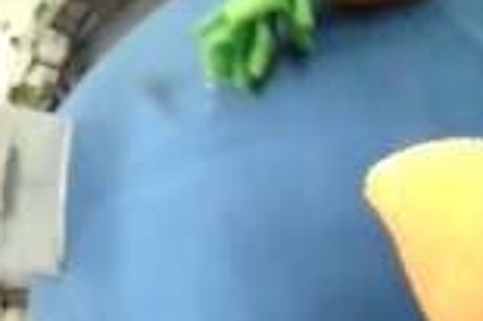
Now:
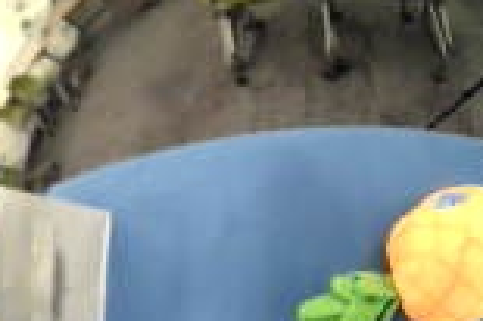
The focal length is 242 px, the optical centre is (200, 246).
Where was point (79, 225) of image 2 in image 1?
[38, 127]
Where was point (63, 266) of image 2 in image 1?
[19, 161]
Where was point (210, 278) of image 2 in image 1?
[142, 108]
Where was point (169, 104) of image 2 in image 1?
hidden
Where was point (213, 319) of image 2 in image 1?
[146, 146]
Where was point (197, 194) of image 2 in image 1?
[132, 53]
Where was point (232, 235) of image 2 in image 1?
[159, 60]
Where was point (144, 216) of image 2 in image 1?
[95, 101]
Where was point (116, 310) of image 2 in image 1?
[74, 202]
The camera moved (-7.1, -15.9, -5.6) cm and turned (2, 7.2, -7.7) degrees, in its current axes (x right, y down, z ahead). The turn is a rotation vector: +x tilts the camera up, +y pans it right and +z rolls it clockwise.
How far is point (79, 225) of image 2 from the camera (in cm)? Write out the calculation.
Same point in image 1: (38, 127)
Lens distortion: too large to triangulate
Depth ≈ 30.3 cm
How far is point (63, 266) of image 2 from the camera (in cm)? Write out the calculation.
Same point in image 1: (19, 161)
Lens distortion: too large to triangulate
Depth ≈ 28.4 cm
